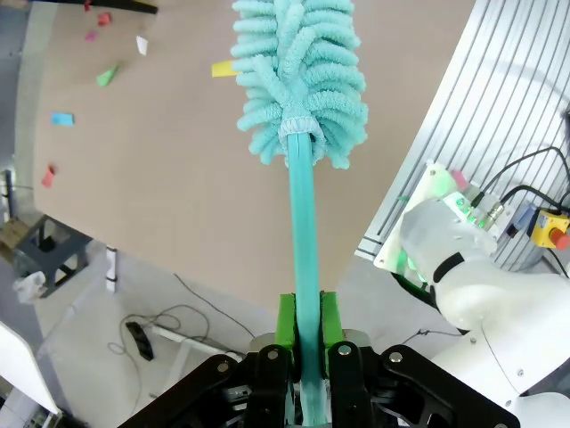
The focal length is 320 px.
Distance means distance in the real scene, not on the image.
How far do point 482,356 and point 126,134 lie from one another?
0.560 meters

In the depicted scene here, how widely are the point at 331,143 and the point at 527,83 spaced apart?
0.600 m

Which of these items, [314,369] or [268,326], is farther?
[268,326]

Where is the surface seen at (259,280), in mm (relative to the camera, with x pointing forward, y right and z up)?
(531, -48, -101)

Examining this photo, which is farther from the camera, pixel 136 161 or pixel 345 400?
pixel 136 161

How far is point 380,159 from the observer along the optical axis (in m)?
0.427

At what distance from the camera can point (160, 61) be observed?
0.385 meters

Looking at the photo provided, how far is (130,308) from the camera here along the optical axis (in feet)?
5.910

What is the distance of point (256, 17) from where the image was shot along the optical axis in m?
0.129

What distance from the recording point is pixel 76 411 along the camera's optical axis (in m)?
2.839

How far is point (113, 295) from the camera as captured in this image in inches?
69.70

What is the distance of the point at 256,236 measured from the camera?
0.495 metres

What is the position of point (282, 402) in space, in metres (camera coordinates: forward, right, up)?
(0.081, -0.002, -0.051)

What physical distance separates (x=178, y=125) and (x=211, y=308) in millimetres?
1457

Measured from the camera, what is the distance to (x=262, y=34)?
0.427ft

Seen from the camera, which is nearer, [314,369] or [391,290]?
[314,369]

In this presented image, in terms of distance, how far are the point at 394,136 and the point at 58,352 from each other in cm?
316.7

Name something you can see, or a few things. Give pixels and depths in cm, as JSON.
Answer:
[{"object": "duster handle", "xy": [304, 233], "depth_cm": 12.7}]
